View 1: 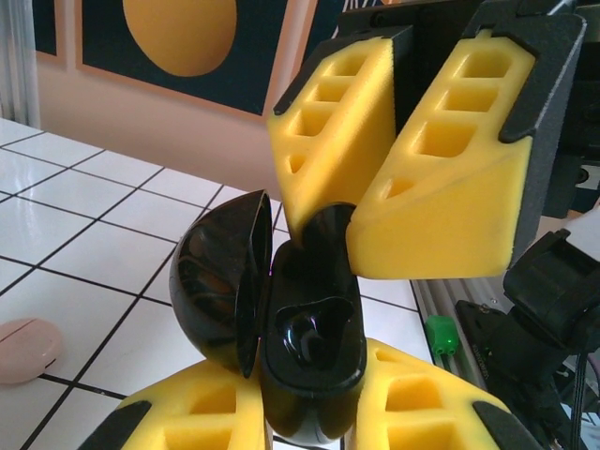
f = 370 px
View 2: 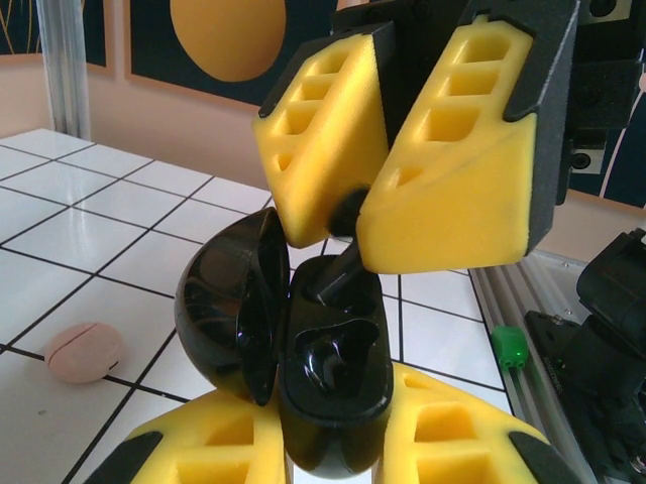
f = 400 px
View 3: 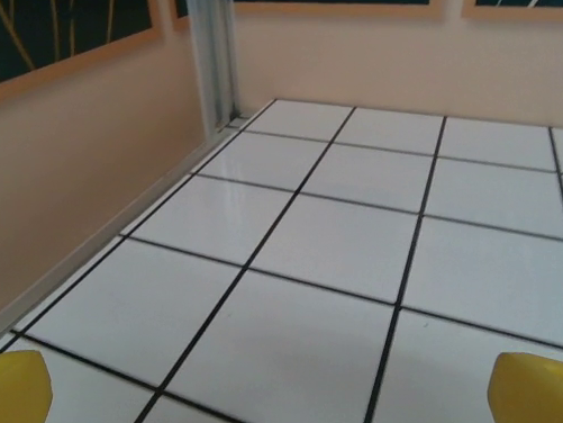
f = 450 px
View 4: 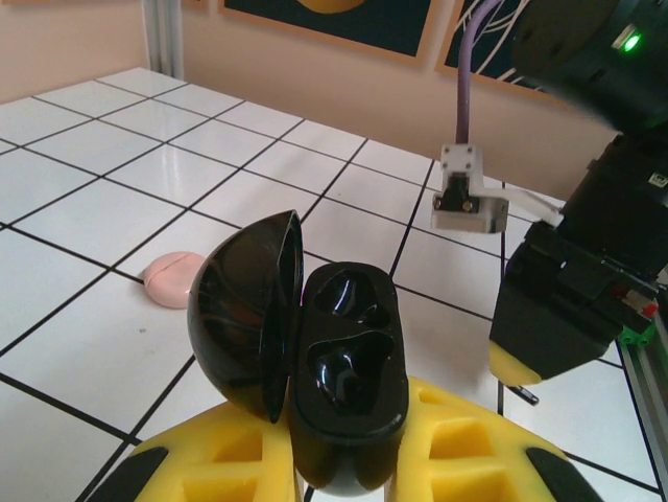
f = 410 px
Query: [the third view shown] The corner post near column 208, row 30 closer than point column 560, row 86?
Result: No.
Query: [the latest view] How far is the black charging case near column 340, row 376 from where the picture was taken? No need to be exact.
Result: Looks like 0.07 m.
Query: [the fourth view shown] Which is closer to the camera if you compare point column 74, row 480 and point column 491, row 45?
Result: Point column 74, row 480.
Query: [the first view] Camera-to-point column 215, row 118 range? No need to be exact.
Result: Depth: 0.63 m.
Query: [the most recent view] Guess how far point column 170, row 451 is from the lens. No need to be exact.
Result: Roughly 0.06 m from the viewpoint.
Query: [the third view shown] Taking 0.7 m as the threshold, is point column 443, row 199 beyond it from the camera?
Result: No.
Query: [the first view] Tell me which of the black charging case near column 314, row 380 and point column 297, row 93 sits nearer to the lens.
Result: The nearer one is the black charging case near column 314, row 380.
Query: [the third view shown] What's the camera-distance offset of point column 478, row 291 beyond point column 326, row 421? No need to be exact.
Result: Around 0.07 m, I think.
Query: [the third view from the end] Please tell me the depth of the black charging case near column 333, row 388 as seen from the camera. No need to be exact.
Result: Approximately 0.07 m.
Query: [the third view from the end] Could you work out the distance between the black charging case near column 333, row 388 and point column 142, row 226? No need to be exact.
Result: ~0.45 m
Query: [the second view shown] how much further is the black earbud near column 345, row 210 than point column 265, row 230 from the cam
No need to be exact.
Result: Estimated 0.03 m.
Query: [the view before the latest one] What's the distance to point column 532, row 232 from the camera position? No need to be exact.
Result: Close to 0.32 m.
